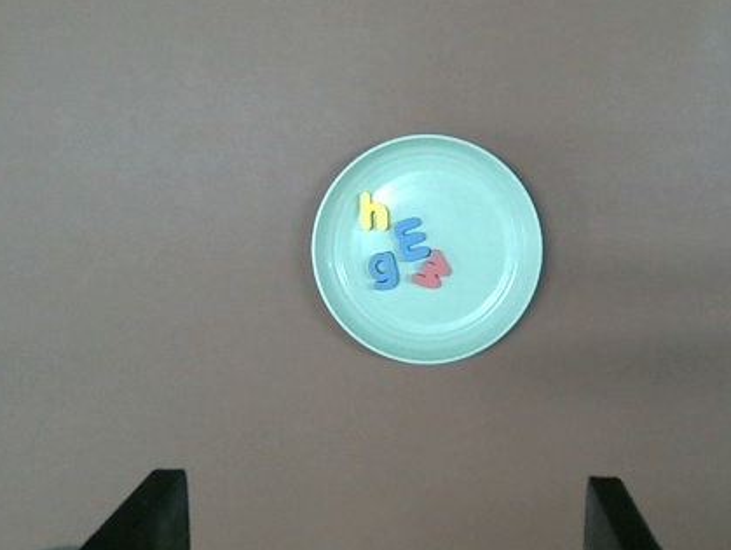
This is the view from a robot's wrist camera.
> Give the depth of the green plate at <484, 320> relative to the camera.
23.5 inches
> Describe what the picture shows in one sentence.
A pale green round plate holding four colourful letter shapes, one yellow, two blue and one red, sits on a plain brownish-grey surface, with dark gripper fingers at the bottom corners.
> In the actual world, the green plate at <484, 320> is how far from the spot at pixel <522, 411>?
3.8 inches
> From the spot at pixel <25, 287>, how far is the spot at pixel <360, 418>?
12.9 inches
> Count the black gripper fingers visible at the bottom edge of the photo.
Two fingers
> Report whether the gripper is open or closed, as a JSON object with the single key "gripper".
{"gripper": "open"}
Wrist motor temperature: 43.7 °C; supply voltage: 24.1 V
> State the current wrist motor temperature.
The wrist motor temperature is 43.7 °C.
